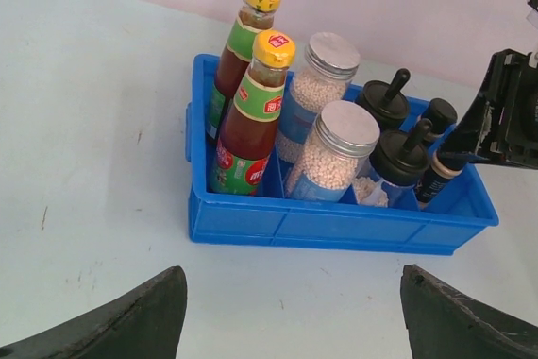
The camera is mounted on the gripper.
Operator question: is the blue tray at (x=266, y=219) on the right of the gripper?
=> No.
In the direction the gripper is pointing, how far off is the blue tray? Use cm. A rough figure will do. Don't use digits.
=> Eighteen centimetres.
